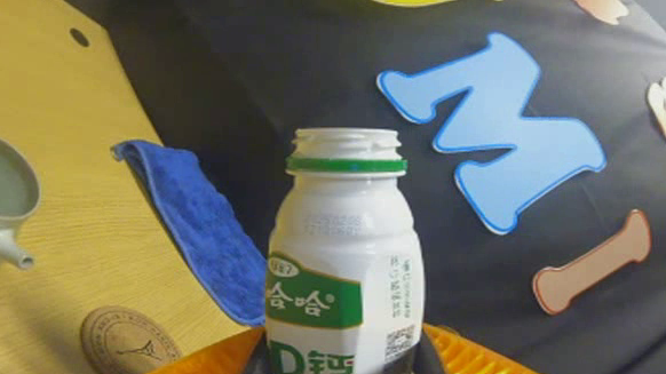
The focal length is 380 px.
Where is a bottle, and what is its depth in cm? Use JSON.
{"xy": [346, 273], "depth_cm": 11.4}
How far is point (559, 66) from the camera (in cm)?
56.5
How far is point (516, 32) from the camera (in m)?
0.572
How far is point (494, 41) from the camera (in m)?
0.574
